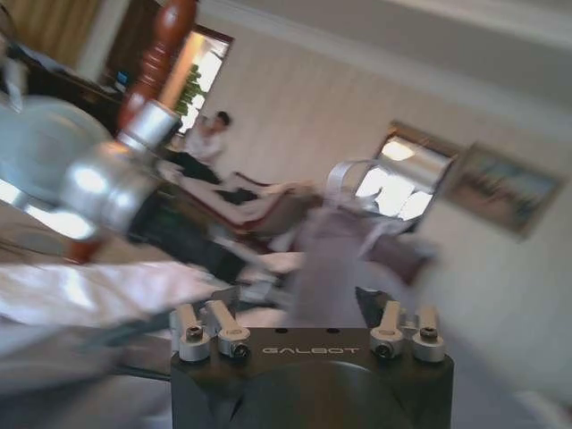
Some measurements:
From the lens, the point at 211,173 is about 419 cm away.
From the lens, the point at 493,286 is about 314 cm away.
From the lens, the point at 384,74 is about 367 cm away.
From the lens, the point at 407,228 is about 324 cm away.
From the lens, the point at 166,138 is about 34 cm away.
